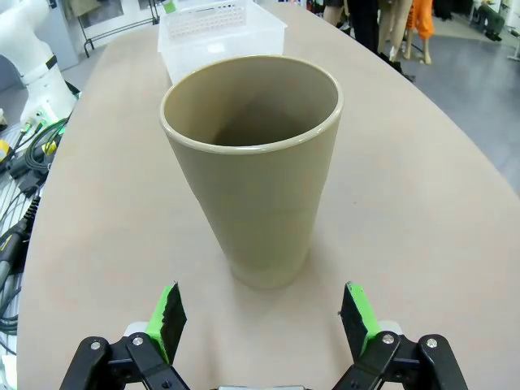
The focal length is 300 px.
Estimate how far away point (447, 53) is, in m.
2.46
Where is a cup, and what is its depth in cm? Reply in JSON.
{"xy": [249, 123], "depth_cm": 19.0}
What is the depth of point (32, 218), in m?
0.45
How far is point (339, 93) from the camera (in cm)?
12.8
